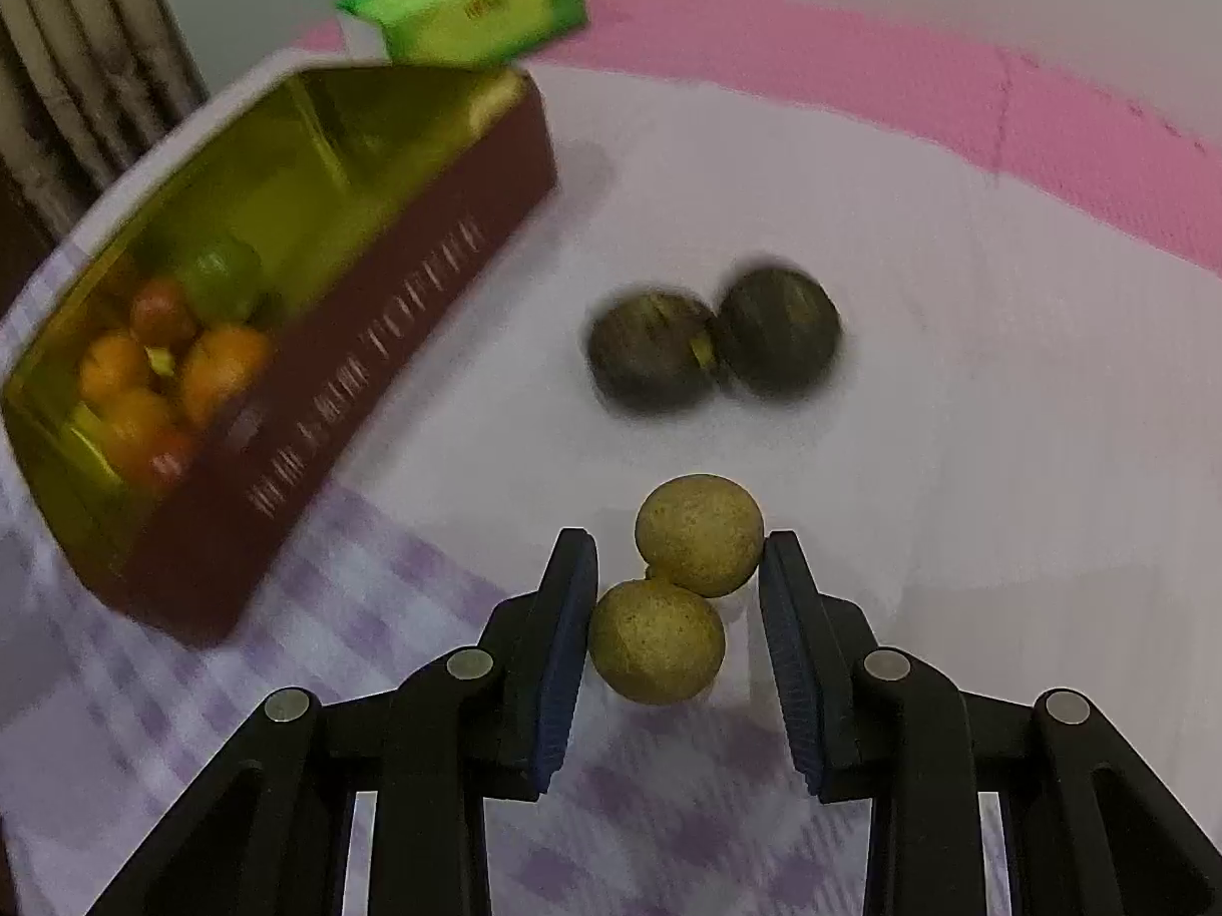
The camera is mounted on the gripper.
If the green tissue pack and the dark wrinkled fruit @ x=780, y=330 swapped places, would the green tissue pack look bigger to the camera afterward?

Yes.

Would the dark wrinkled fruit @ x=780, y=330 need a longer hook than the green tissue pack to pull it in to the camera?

No.

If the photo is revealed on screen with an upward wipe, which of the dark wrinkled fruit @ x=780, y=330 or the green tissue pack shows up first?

The dark wrinkled fruit.

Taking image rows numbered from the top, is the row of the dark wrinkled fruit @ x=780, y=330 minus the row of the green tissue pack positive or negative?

Positive.

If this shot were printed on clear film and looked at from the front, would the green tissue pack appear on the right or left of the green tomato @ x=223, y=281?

Right.

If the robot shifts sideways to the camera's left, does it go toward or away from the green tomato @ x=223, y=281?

Toward.

